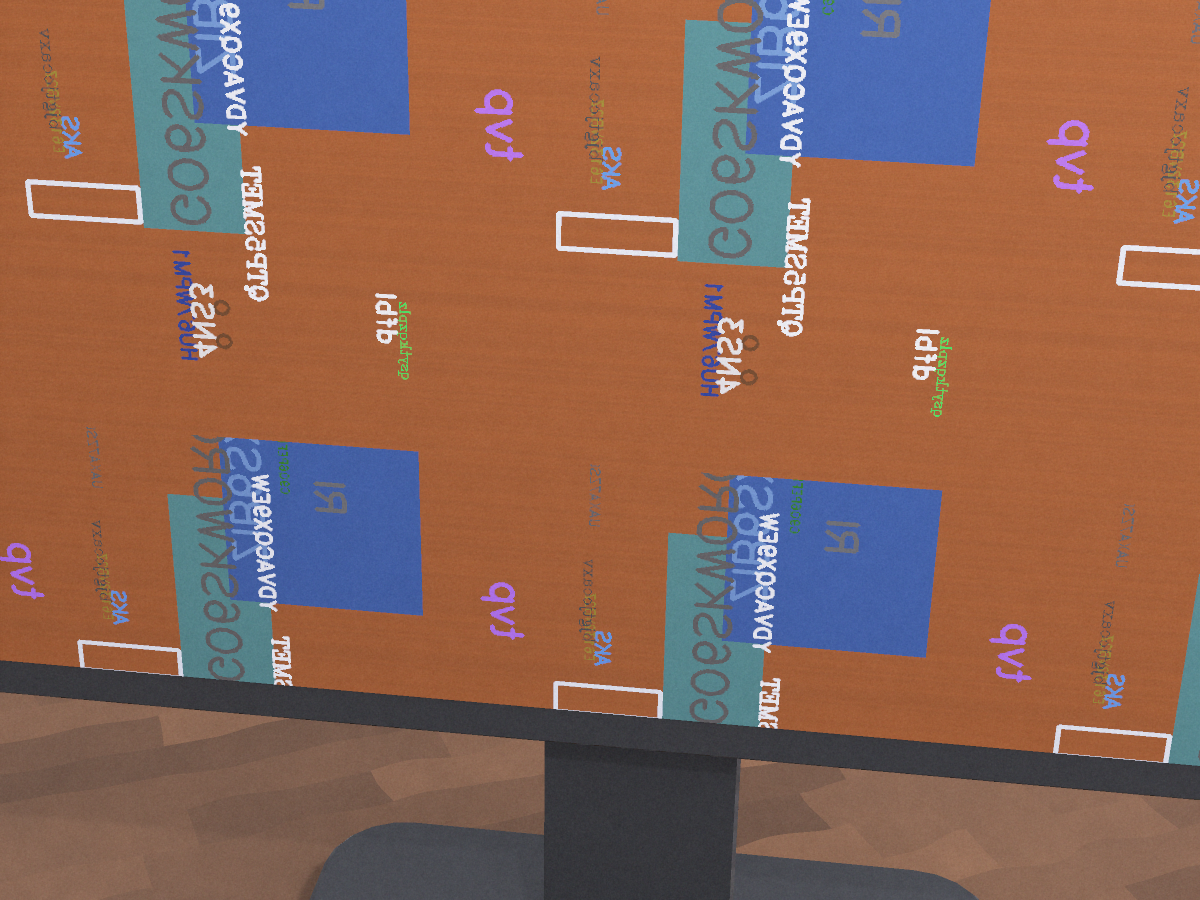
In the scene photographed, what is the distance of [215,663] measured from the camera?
0.578m

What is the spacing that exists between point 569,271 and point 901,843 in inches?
11.50

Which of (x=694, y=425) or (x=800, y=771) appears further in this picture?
(x=800, y=771)

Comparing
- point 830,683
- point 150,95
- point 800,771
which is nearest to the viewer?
point 150,95

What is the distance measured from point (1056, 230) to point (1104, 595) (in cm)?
10.1

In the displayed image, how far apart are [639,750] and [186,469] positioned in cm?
14.9

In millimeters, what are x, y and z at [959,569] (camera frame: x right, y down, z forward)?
(93, 31, 533)

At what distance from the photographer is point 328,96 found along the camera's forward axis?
500mm

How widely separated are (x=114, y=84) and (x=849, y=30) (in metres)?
0.180

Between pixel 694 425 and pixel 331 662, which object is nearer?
pixel 694 425

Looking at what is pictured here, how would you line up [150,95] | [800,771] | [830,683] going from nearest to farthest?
[150,95]
[830,683]
[800,771]

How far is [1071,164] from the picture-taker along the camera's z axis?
0.482 m

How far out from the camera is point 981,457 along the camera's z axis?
518 millimetres

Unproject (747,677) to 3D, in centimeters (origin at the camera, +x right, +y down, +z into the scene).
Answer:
(4.0, 6.2, 55.6)

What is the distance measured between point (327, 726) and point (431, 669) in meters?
0.214

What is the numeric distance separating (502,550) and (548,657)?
0.035 m

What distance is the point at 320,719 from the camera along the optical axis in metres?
0.582

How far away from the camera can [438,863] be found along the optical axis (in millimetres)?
682

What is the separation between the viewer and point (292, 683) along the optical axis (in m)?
0.577

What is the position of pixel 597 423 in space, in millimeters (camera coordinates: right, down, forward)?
(-1, -7, 529)

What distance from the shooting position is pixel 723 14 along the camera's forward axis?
47.8cm

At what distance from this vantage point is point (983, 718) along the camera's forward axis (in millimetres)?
551
